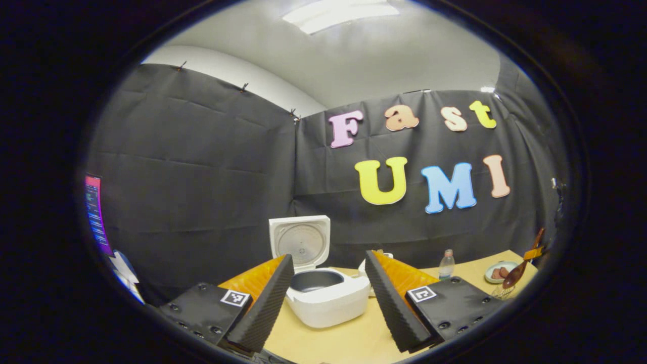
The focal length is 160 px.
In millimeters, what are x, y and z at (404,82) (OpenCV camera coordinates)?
(1355, -1956, 1971)

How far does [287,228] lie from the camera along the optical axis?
24.53 inches

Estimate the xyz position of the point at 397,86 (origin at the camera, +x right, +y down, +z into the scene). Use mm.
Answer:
(1285, -1941, 2126)

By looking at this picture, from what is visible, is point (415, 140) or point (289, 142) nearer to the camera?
point (415, 140)

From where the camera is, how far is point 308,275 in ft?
2.06

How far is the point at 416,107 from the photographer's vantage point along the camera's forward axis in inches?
38.81

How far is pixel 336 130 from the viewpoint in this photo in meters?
1.32

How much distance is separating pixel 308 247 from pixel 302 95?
9.448 feet

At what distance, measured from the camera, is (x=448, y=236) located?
75.7 cm

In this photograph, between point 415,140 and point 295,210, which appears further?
point 295,210

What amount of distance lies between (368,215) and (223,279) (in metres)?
1.13

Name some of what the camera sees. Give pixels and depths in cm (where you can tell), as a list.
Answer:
- counter (349, 342)
- cooker (323, 299): 34.7 cm

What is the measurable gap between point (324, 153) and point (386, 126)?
0.57m

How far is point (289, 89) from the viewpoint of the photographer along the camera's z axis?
2.28 m

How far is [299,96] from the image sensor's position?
2.50 m

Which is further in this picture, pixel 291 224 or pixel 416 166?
pixel 416 166

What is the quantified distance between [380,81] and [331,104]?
3.963ft

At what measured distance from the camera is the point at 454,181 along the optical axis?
31.57 inches
